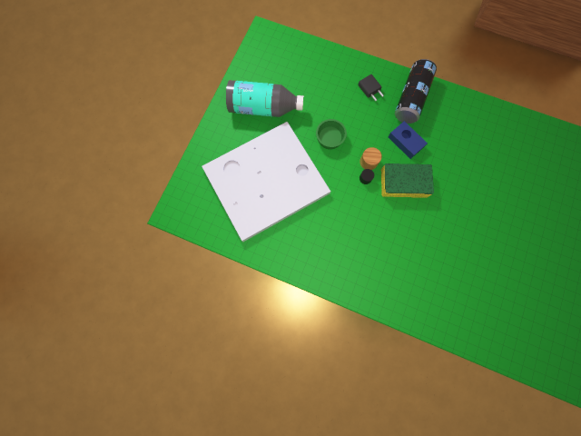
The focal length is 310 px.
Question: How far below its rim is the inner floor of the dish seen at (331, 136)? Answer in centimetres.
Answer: Around 1.9 cm.

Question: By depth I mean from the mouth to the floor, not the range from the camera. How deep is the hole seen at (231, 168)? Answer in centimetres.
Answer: Around 0.6 cm.

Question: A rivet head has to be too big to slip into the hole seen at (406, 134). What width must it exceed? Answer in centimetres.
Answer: Around 2.1 cm.

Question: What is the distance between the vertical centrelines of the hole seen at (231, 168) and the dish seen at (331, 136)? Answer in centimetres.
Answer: Around 22.6 cm.

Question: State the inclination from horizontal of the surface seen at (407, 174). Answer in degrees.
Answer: Around 0 deg.

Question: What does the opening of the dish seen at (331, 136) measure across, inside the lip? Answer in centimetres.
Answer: Around 5.8 cm.

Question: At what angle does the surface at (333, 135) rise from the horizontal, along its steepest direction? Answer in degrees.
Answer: Around 0 deg.

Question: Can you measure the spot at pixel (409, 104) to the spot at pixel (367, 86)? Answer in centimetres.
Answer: Around 10.9 cm.

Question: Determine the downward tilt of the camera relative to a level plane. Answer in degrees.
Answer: Around 78 deg.

